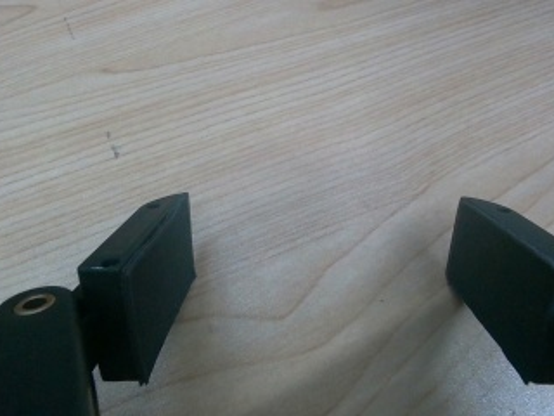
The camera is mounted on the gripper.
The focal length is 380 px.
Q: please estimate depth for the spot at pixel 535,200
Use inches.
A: I'd estimate 5 inches.
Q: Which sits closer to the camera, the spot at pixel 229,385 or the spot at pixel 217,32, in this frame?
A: The spot at pixel 229,385 sits closer.
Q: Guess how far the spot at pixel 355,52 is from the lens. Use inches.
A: Close to 6 inches.
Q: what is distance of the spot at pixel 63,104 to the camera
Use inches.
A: Estimated at 5 inches.
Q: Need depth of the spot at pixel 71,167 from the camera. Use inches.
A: The depth is 5 inches.
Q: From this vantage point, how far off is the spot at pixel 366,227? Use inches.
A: Close to 4 inches.
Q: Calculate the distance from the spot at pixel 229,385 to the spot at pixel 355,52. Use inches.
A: That's roughly 5 inches.
